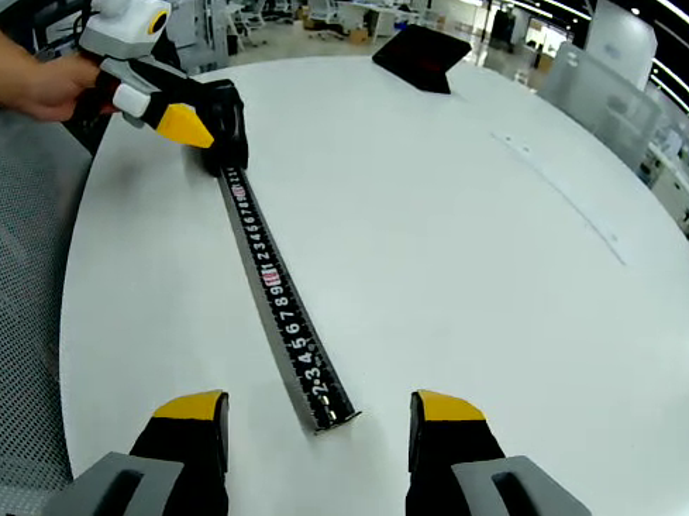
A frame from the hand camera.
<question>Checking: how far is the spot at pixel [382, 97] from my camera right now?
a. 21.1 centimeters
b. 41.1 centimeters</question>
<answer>b.</answer>
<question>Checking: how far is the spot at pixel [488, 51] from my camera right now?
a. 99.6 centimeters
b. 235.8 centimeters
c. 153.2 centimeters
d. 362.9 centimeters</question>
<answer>d.</answer>
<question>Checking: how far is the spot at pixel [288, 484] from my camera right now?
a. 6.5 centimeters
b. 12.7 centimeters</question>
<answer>b.</answer>
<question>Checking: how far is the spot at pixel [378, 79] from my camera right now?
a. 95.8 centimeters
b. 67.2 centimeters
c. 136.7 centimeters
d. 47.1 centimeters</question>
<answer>d.</answer>
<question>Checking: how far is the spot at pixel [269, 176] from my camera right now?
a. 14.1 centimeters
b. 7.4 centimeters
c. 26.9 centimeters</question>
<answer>c.</answer>
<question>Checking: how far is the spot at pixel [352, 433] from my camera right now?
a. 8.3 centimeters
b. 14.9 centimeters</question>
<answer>b.</answer>
